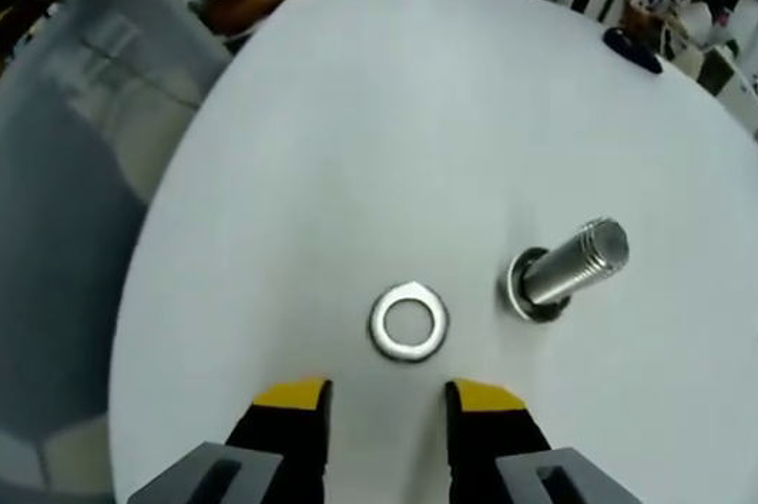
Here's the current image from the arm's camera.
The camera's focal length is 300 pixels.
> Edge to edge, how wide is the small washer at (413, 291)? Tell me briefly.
0.036 meters wide.
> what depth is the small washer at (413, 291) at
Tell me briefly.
Roughly 0.135 meters.
